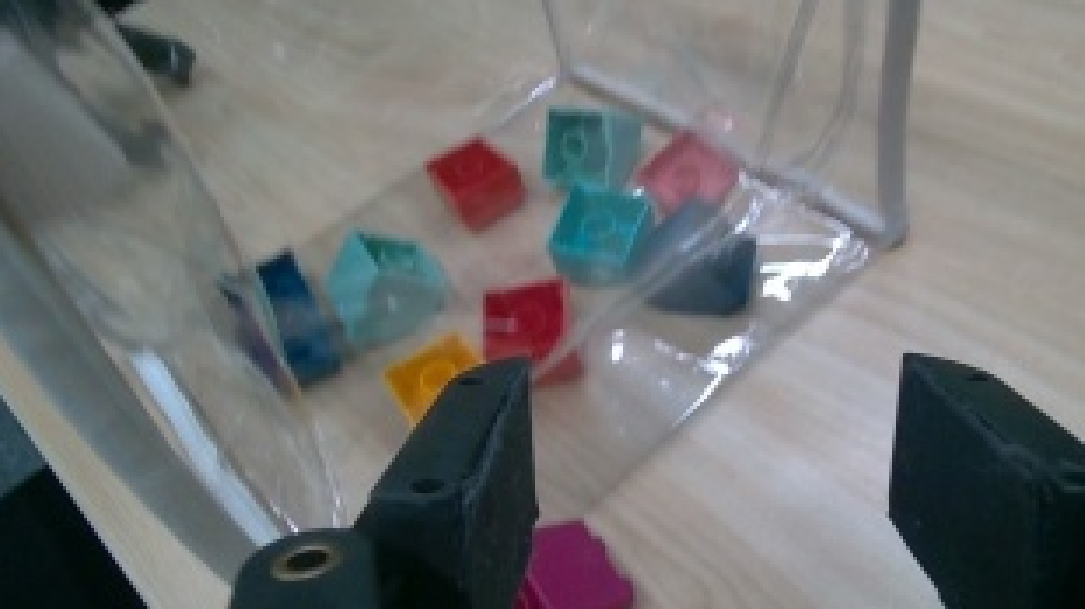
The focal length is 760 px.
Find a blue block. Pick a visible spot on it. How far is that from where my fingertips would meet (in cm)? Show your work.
Where the fingertips would meet: at (709, 401), depth ≈ 11.2 cm
Blue block: at (386, 278), depth ≈ 29.0 cm
Forward = object depth − fingertip depth = 29.0 − 11.2 = 17.8 cm
Right of the fingertips ≈ -10.9 cm
Down from the fingertips ≈ -3.7 cm
Distance = √(forward² + right² + down²) = √(17.8² + (-10.9)² + (-3.7)²) = 21.2 cm
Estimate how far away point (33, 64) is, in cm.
12.1
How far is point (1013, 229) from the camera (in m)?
0.290
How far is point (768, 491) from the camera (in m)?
0.243
